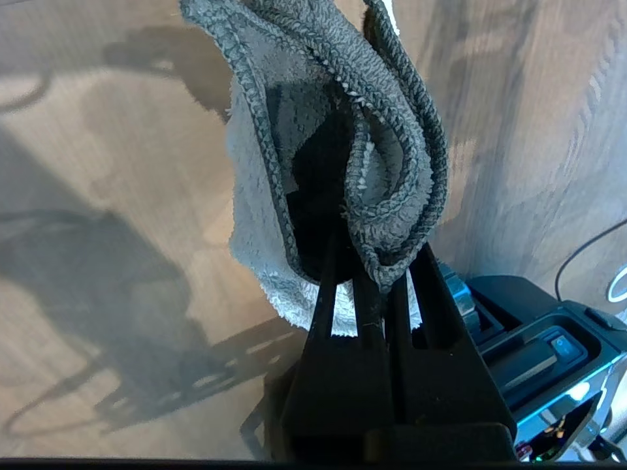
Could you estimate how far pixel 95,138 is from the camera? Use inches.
approximately 12.3 in
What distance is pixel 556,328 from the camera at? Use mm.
approximately 459 mm
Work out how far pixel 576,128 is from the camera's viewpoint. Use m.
approximately 0.562 m
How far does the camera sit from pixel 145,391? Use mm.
approximately 501 mm
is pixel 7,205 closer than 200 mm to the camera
no
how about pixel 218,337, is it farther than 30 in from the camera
no
